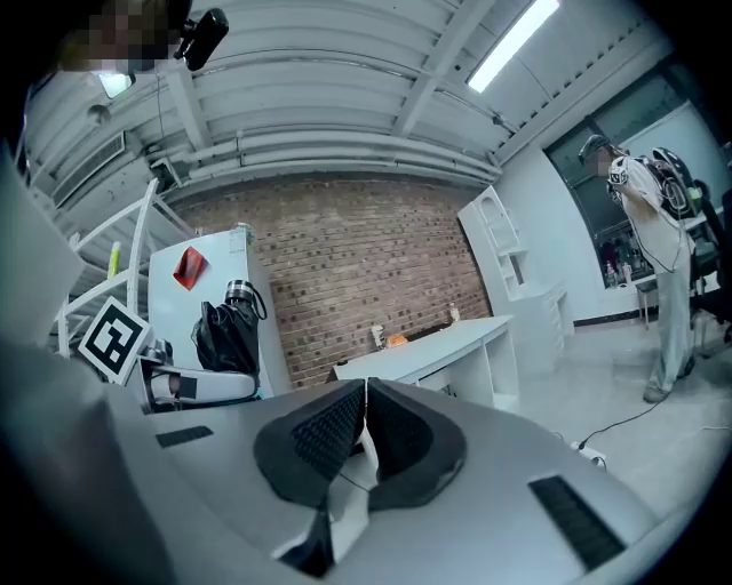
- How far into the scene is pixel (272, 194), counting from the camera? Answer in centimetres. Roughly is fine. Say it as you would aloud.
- one hundred thirty-two centimetres
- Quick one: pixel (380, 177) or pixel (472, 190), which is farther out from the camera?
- pixel (472, 190)
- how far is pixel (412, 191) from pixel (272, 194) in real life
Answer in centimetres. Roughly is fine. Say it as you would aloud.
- one hundred forty-five centimetres
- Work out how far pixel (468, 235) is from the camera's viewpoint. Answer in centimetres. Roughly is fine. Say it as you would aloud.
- one hundred seventy-four centimetres
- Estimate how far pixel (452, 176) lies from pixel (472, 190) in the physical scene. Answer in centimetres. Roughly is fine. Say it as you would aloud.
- fifty-one centimetres
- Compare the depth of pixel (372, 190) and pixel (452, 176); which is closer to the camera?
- pixel (372, 190)
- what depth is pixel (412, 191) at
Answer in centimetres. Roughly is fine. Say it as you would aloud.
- one hundred seventy-six centimetres
